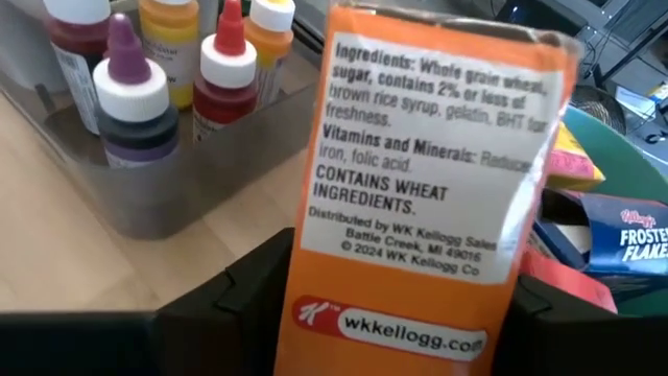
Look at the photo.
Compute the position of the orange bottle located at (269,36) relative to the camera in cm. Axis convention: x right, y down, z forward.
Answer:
(-4.0, -9.6, 21.6)
